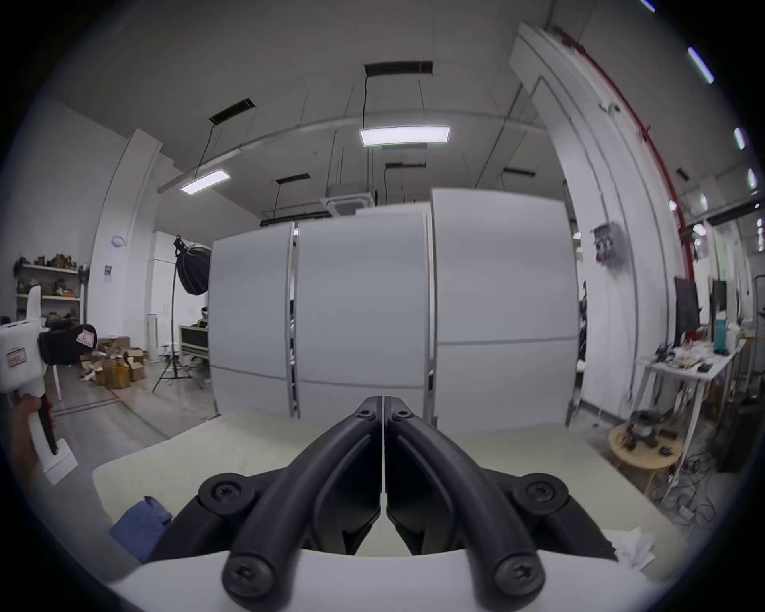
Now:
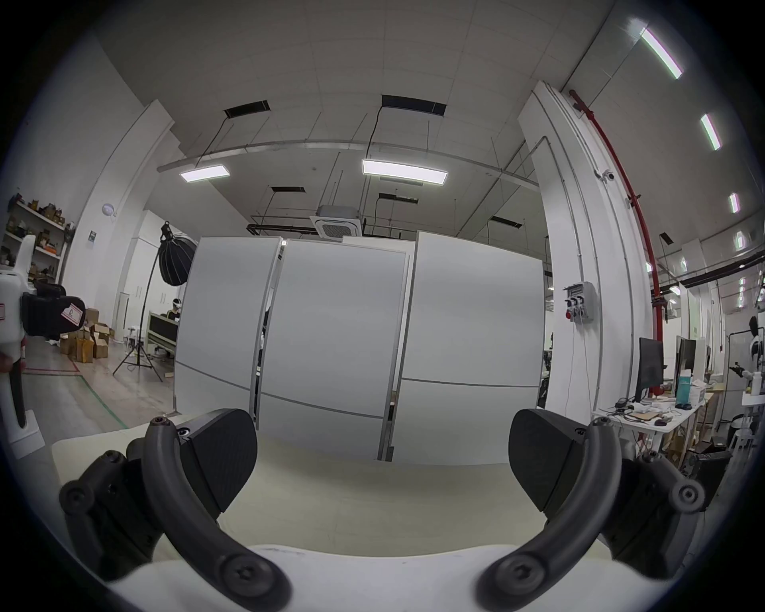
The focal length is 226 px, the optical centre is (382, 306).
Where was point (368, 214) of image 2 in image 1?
[378, 187]
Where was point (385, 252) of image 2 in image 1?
[400, 216]
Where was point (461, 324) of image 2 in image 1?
[491, 279]
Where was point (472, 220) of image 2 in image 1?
[485, 174]
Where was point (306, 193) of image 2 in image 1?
[311, 178]
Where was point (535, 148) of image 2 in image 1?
[533, 89]
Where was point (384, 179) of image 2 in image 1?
[387, 149]
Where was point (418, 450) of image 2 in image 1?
[464, 416]
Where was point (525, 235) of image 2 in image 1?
[542, 183]
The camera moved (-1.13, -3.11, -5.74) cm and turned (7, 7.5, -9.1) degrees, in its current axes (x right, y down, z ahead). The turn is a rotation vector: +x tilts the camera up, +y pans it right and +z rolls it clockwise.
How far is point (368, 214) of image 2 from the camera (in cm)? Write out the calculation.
In image 1: (378, 187)
Lens distortion: too large to triangulate
Depth ≈ 758.7 cm
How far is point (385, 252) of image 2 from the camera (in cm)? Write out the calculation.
In image 1: (400, 216)
Lens distortion: small
With the camera's turn undone = (400, 216) rotated by (-7, -7.5, 9.1) degrees = (382, 248)
Parallax in y = 248 - 252 = -4 px, too small to triangulate
Depth ≈ 167.7 cm
